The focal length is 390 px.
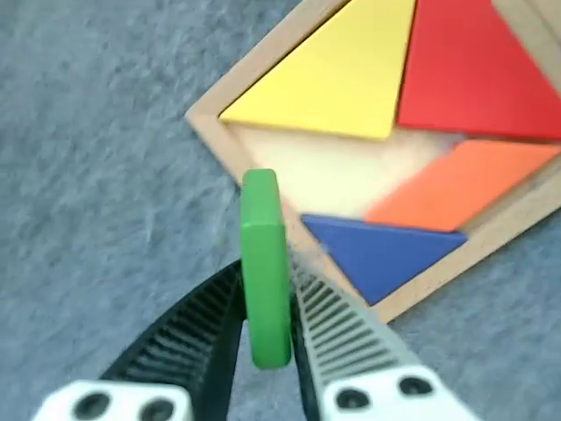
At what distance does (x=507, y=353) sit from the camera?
0.557ft

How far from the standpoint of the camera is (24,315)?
0.201 meters

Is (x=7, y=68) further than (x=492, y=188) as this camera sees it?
Yes

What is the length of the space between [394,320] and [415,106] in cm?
9.1

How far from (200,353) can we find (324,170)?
0.315ft

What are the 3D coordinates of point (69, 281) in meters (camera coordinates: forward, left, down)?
(0.194, 0.102, 0.035)

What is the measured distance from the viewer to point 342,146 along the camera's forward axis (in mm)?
160

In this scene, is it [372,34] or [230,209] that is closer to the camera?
[372,34]

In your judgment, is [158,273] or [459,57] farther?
[158,273]

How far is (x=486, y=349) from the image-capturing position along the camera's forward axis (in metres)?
0.171

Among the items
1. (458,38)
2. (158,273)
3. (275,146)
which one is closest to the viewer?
(458,38)

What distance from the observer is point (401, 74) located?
5.79 inches

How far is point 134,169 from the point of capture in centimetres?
17.8

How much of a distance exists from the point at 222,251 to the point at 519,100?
131 mm

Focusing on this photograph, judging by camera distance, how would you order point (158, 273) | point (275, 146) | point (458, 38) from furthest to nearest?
point (158, 273) → point (275, 146) → point (458, 38)

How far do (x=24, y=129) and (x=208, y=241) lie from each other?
0.098 m

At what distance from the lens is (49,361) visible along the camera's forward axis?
0.205m

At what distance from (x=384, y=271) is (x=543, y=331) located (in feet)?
0.238

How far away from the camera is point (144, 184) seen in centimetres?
17.8

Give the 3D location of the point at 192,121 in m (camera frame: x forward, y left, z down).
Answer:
(0.162, 0.036, -0.036)

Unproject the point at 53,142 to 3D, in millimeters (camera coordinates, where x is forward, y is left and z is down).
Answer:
(180, 102, -31)

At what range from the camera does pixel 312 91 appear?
0.151 metres

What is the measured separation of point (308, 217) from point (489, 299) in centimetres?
8.3
